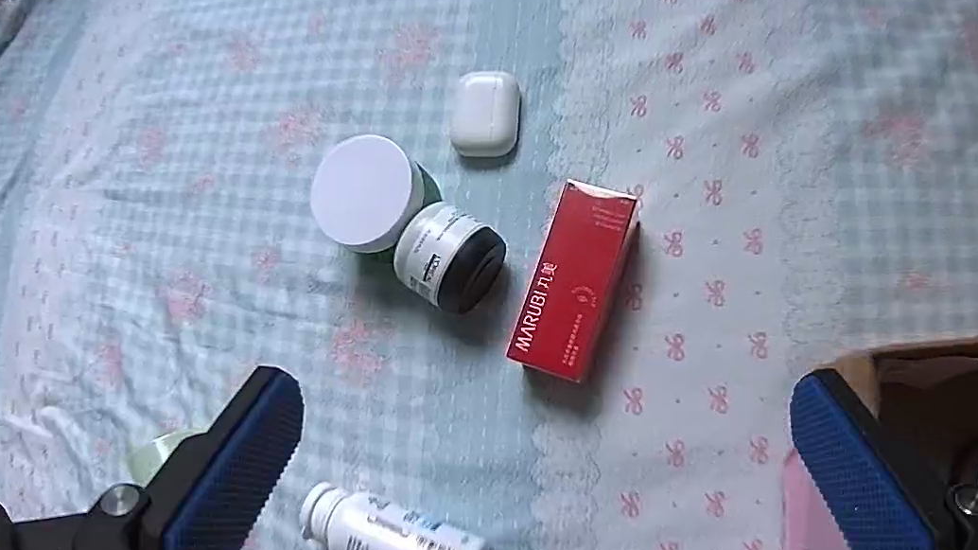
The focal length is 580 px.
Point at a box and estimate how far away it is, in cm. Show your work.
Position in the image: (585, 248)
Opposite edges: (543, 370), (606, 189)
Size in pixels = √((606 - 543)² + (370 - 189)²) = 192 px
Physical size ≈ 10.3 cm
Distance = focal length × physical size / size in pixels = 580 × 10.3 / 192 = 31.1 cm
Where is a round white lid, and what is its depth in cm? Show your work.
Position in the image: (370, 188)
Opposite edges: (332, 239), (397, 145)
Size in pixels = √((397 - 332)² + (239 - 145)²) = 114 px
Physical size ≈ 6.8 cm
Distance = focal length × physical size / size in pixels = 580 × 6.8 / 114 = 34.6 cm
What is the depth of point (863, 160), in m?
0.33
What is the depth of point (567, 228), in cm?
31.6
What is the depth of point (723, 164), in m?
0.35
